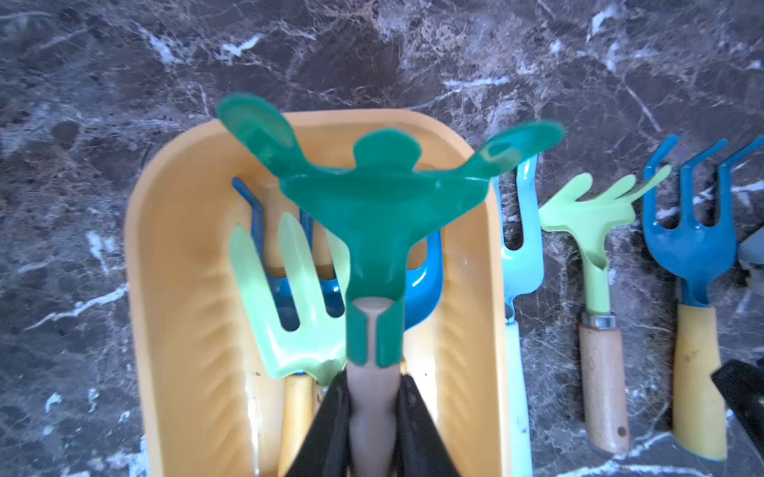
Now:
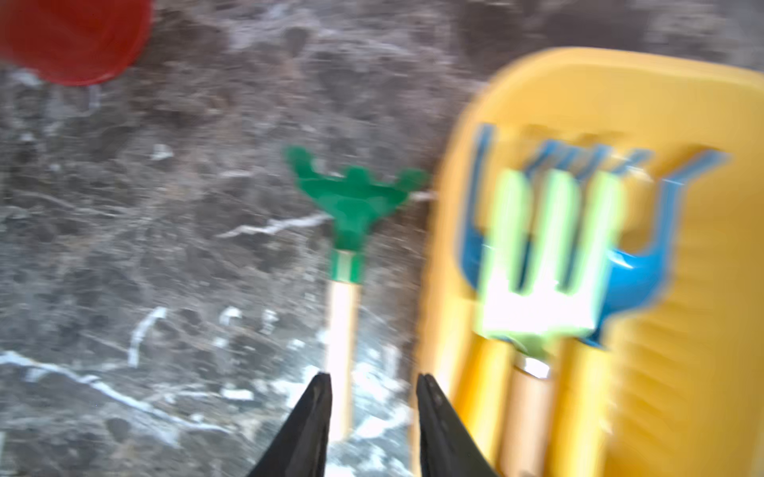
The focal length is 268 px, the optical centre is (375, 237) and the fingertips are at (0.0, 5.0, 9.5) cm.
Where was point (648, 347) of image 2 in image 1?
[448, 350]
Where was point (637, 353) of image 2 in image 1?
[445, 357]
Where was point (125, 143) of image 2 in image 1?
out of view
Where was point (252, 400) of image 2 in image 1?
out of view
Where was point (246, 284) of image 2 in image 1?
[62, 369]
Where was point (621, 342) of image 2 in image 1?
[438, 348]
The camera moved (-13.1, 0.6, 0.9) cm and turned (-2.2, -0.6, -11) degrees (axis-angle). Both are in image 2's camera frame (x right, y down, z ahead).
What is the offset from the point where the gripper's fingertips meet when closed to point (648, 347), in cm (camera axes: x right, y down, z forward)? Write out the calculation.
In image 1: (448, 350)
Lens distortion: small
With the camera's turn undone = (448, 350) rotated by (2.2, 0.6, 11) degrees = (428, 350)
Disparity in x = 428 - 648 = -220 px
Pixels from centre = 428 - 375 = 53 px
Depth = (focal length * move right - pixels from centre * move ahead) / disparity = (268 * (-13.1) - 53 * 0.9) / (-220) = (-3510.8 - 47.7) / (-220) = -3558.5 / (-220) = 16.2 cm
Right of the camera ≈ 16.6 cm
Down from the camera ≈ 6.3 cm
From the fingertips = (right, down, depth) - fingertips = (16.6, 6.3, 16.2) - (0.0, 5.0, 9.5) = (16.6, 1.3, 6.7) cm
Between the fingers? no
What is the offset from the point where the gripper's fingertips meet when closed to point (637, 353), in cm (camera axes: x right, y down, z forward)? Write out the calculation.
In image 1: (445, 357)
Lens distortion: small
With the camera's turn undone = (445, 357) rotated by (2.2, 0.6, 11) degrees = (424, 356)
Disparity in x = 424 - 637 = -213 px
Pixels from centre = 424 - 375 = 49 px
Depth = (focal length * move right - pixels from centre * move ahead) / disparity = (268 * (-13.1) - 49 * 0.9) / (-213) = (-3510.8 - 44.1) / (-213) = -3554.9 / (-213) = 16.7 cm
Right of the camera ≈ 16.4 cm
Down from the camera ≈ 6.8 cm
From the fingertips = (right, down, depth) - fingertips = (16.4, 6.8, 16.7) - (0.0, 5.0, 9.5) = (16.4, 1.8, 7.2) cm
Between the fingers? no
